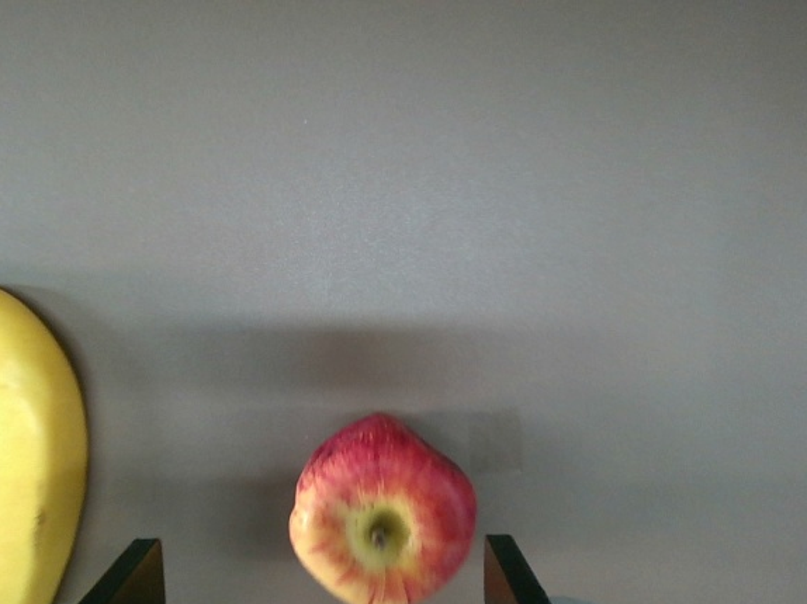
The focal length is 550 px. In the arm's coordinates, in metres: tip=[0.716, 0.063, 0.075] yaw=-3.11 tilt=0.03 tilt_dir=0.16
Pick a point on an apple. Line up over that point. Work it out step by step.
Apple: pixel (383, 516)
Spot straight below the gripper: (334, 509)
Error right in the image ≈ 0.018 m
Error up in the image ≈ -0.004 m
Image right, in the arm's axes = (cos(yaw), sin(yaw)) = (cos(-3.11), sin(-3.11)) = (-1.000, -0.032)
Image up, in the arm's axes = (-sin(yaw), cos(yaw)) = (0.032, -1.000)
Move = error right · image right + error up · image up = 0.018 · (-1.000, -0.032) + (-0.004) · (0.032, -1.000) = (-0.018, 0.003) m
New position = tip + move = (0.716, 0.063) + (-0.018, 0.003) = (0.698, 0.066) m
Length of the move = √((-0.018)² + 0.003²) = 0.018 m
Lined up to begin with (within 0.02 m)? 0.018 < 0.02, so yes
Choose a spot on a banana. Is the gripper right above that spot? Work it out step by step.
Banana: pixel (9, 368)
Spot straight below the gripper: (334, 509)
Error right in the image ≈ -0.133 m
Error up in the image ≈ 0.049 m
Image right, in the arm's axes = (cos(yaw), sin(yaw)) = (cos(-3.11), sin(-3.11)) = (-1.000, -0.032)
Image up, in the arm's axes = (-sin(yaw), cos(yaw)) = (0.032, -1.000)
Move = error right · image right + error up · image up = -0.133 · (-1.000, -0.032) + 0.049 · (0.032, -1.000) = (0.135, -0.045) m
New position = tip + move = (0.716, 0.063) + (0.135, -0.045) = (0.851, 0.018) m
Length of the move = √(0.135² + (-0.045)²) = 0.142 m
Lined up (within 0.02 m)? 0.142 ≥ 0.02, so no
